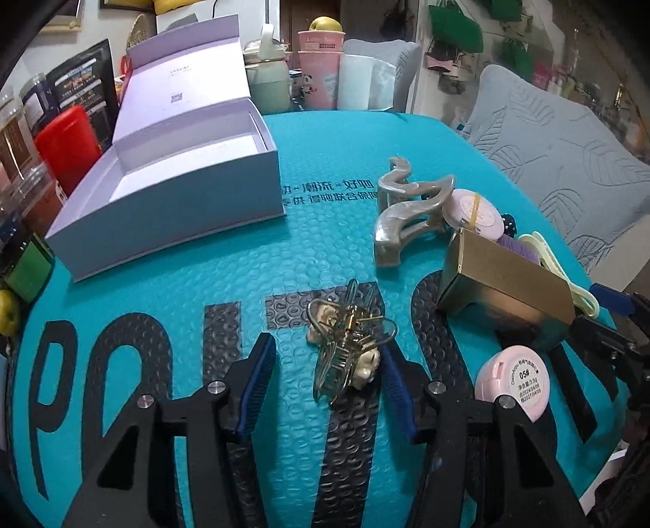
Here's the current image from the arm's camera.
- am i right that the point at (140, 349) is further from camera than the point at (350, 63)
Return a boolean.
- false
- Which of the point at (302, 184) and the point at (362, 407) is the camera farther from? Tell me briefly.
- The point at (302, 184).
- Depth reading at the point at (295, 412)? Answer in centimetres. Tell me briefly.
- About 10.8 centimeters from the camera.
- does the point at (416, 392) sit further than 14 centimeters away from the lens
Return a boolean.
- false
- Let me know the depth of the point at (323, 399). Answer in centimetres. Answer in a sentence.
- The depth is 11.3 centimeters.
- Kindly provide the distance between the point at (362, 407) and the point at (350, 63). Answer in centimetres. Tell me briefly.
- approx 48.3 centimeters
